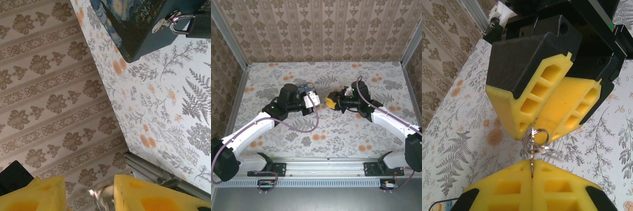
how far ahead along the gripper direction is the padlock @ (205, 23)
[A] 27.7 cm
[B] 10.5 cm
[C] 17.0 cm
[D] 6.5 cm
C

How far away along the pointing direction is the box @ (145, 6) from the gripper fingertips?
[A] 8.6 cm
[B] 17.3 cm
B

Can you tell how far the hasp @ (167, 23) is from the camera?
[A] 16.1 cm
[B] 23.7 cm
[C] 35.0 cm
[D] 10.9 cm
B

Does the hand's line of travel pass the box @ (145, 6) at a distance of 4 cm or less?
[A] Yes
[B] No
B

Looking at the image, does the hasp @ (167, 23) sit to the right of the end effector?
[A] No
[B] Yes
B

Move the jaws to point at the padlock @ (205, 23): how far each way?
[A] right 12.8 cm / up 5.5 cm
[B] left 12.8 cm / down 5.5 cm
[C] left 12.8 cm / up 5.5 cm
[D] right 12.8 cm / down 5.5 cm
A

